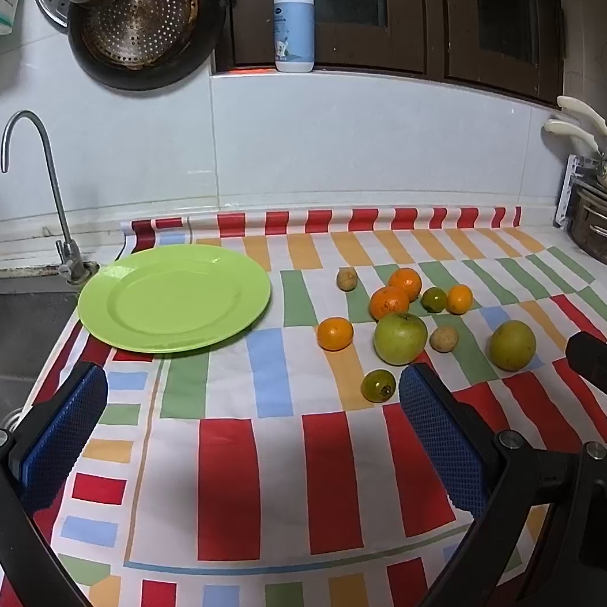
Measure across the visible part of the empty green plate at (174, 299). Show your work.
Physical size ≈ 21.8 cm
Edge pixels: (76, 309), (271, 288)
Size in pixels = √((271 − 76)² + (309 − 288)²) = 196 px
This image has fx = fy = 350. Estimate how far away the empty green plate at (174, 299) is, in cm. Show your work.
Distance = focal length × physical size ÷ size in pixels = 350 × 21.8 ÷ 196 = 38.9 cm
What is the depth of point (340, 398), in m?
0.273
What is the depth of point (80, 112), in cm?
45.9
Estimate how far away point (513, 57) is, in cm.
47.5
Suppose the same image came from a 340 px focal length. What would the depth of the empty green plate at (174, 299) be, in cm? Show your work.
Distance = focal length × physical size ÷ size in pixels = 340 × 21.8 ÷ 196 = 37.8 cm
